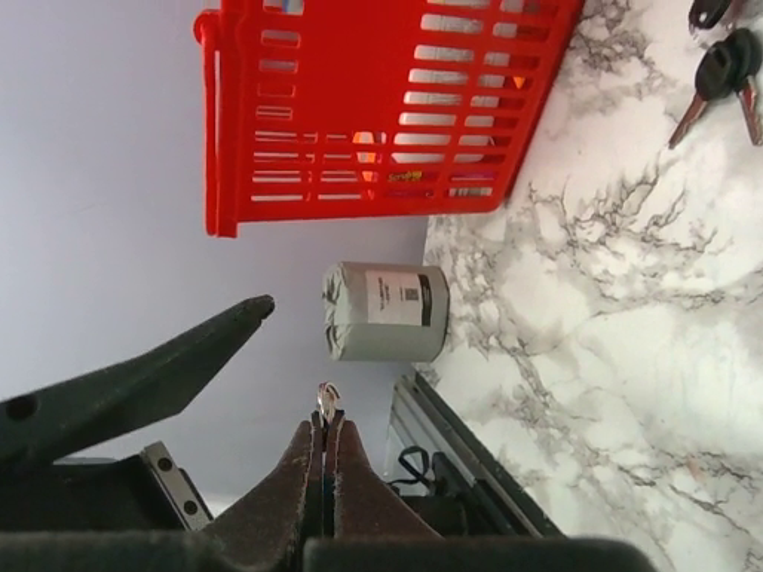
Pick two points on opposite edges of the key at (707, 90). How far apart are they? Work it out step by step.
Actual size ≈ 5.3 cm
Endpoints: (671, 149), (733, 49)
Size in pixels = √((733 - 671)² + (149 - 49)²) = 118 px
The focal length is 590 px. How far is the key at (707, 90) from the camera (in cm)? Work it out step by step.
Distance from the camera = focal length × actual size / size in pixels = 590 × 5.3 / 118 = 26.5 cm
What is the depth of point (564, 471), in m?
0.38
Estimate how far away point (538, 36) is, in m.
0.39
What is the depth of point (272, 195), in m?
0.43
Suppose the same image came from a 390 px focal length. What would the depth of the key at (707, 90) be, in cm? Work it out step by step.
Distance from the camera = focal length × actual size / size in pixels = 390 × 5.3 / 118 = 17.5 cm
